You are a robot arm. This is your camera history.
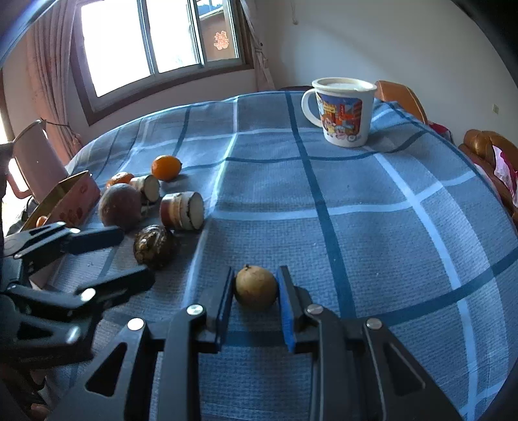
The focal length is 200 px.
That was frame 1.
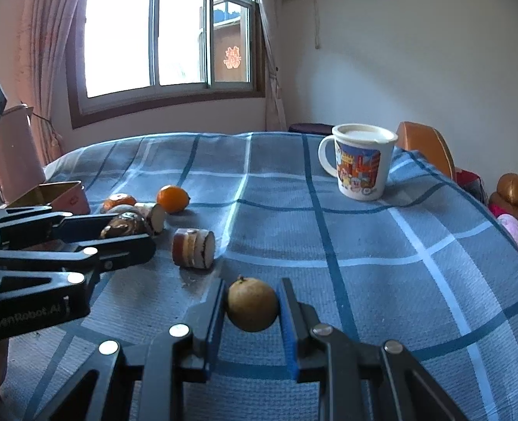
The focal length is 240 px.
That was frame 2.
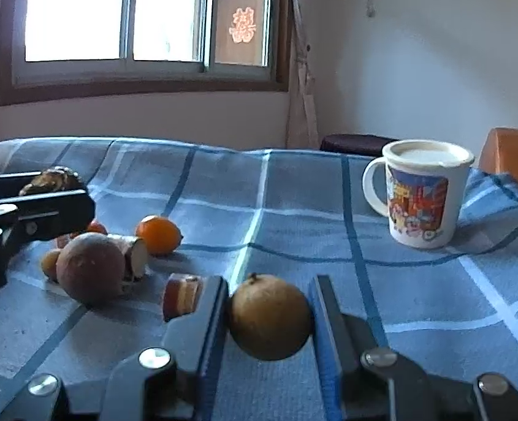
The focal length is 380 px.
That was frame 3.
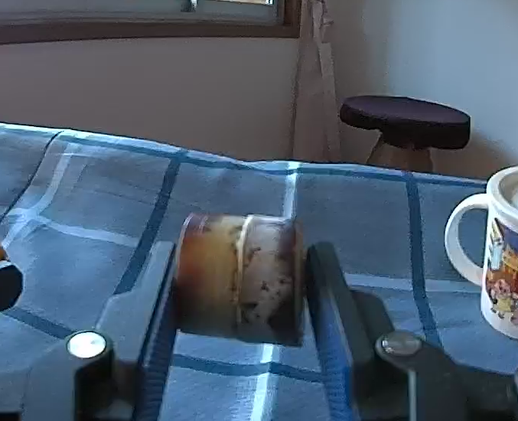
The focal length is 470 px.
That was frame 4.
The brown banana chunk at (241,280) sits one hundred four millimetres from the camera.
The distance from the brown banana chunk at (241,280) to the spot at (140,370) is thirty-five millimetres.
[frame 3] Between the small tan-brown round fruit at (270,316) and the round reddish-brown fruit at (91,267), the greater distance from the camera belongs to the round reddish-brown fruit.
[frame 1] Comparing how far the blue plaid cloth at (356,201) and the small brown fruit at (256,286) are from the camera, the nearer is the small brown fruit.
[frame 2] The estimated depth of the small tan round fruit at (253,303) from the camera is ninety-nine millimetres.
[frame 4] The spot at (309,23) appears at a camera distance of two thousand three hundred thirty-three millimetres.
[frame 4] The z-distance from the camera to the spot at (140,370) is seventy-six millimetres.
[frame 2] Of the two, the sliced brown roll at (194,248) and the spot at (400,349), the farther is the sliced brown roll at (194,248).
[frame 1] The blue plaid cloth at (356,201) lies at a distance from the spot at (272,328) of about one hundred forty millimetres.
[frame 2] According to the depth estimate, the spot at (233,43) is one thousand nine hundred one millimetres from the camera.
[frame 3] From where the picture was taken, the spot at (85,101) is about one thousand three hundred seventy millimetres away.
